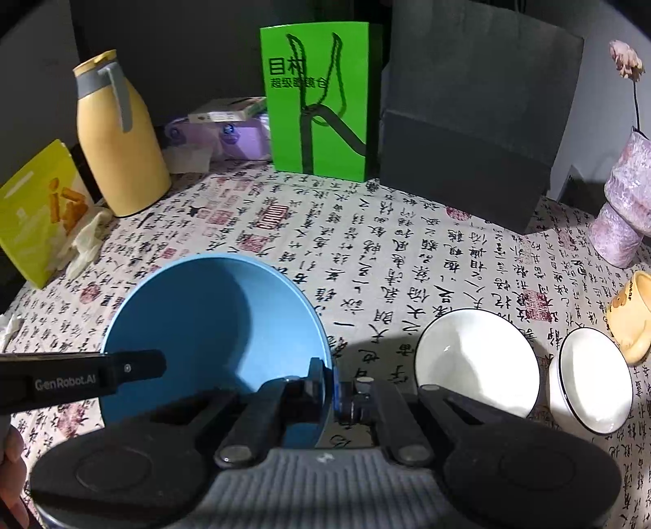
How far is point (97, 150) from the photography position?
1.180 feet

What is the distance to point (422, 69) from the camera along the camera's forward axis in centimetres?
31.1

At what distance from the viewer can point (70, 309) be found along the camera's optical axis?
0.338m

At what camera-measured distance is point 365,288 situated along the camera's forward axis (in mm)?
346

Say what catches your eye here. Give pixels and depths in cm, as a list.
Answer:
- desk (407,252): 38.1 cm

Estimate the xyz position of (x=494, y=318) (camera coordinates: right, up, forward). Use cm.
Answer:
(15.3, -2.2, 24.5)

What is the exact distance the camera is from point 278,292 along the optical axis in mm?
177

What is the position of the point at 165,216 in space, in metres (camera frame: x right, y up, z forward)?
(-0.276, 0.134, 0.458)

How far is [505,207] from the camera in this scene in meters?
0.389

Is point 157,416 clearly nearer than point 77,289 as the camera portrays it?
Yes

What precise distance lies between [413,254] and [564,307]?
225mm

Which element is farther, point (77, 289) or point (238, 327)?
point (77, 289)

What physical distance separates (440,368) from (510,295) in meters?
0.156

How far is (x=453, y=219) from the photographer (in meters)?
0.425

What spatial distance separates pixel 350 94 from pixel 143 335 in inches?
16.31

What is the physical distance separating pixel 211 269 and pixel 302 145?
380mm

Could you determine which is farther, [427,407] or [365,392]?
[365,392]

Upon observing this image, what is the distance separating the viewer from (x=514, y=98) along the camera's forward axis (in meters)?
0.271
